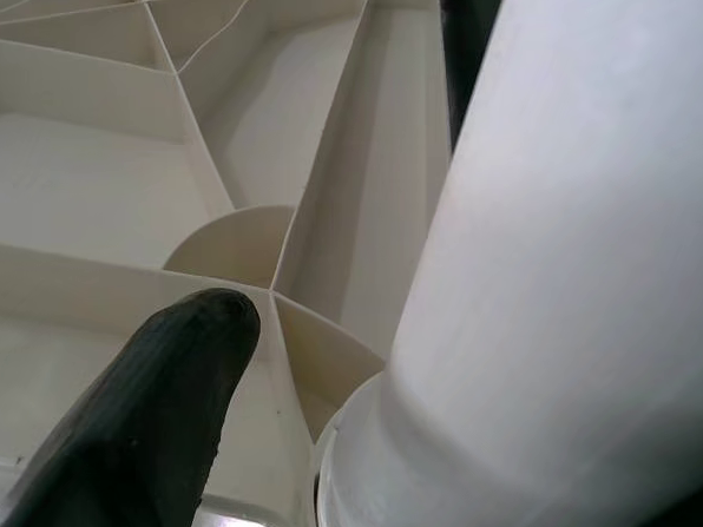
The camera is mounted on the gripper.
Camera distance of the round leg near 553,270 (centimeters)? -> 6.3 cm
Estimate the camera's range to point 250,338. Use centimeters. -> 9.2 cm
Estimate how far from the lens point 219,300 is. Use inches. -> 3.5 in
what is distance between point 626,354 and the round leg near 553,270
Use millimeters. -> 14 mm
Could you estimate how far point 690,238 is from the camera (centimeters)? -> 5.3 cm
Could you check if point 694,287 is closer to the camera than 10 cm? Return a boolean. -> true
